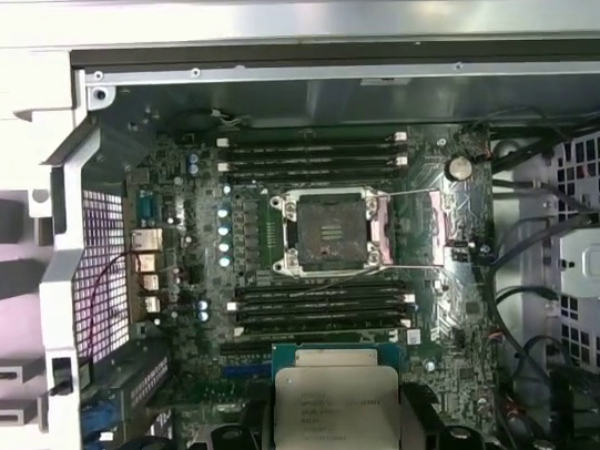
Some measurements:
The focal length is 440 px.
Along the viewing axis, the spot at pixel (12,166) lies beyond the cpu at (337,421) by 24.7 cm.
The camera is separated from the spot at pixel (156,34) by 39.9 cm.
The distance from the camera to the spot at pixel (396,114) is 35.4 cm.
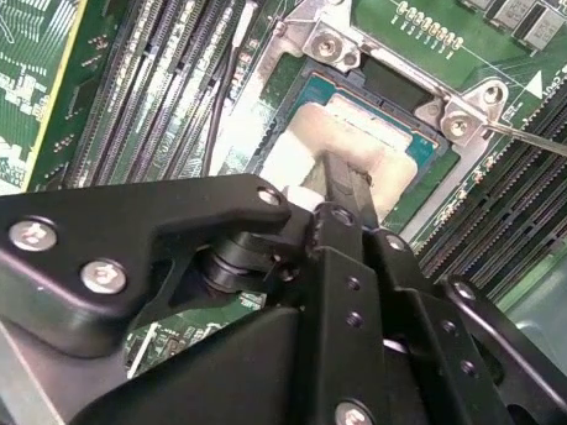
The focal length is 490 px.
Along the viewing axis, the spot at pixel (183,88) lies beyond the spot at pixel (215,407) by 8.6 cm.
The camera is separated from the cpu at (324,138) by 15.1 cm.
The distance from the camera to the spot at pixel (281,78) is 14.8 cm.
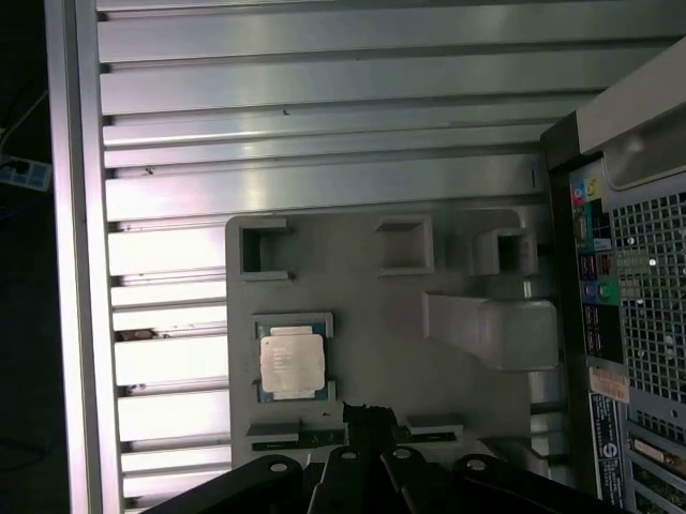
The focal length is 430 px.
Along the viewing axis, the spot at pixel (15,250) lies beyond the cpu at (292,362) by 78.6 cm.
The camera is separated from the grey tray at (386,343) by 30.7 cm.
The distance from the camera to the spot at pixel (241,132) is 31.6 cm.
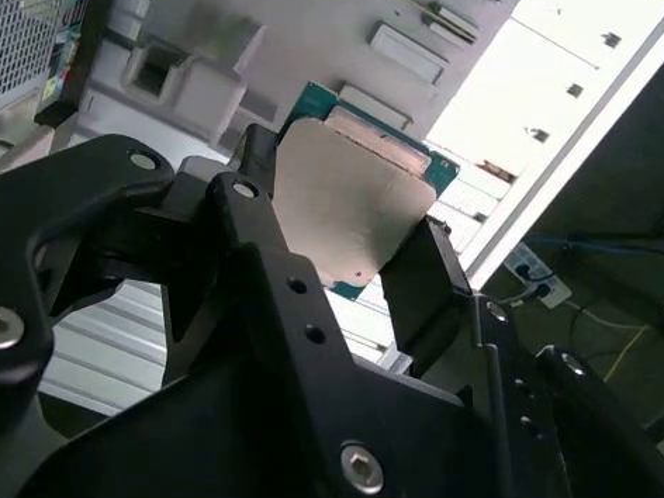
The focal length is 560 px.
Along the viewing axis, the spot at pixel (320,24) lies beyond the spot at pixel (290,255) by 28.1 cm.
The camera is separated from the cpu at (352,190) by 14.7 cm.
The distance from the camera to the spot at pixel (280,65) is 38.9 cm.
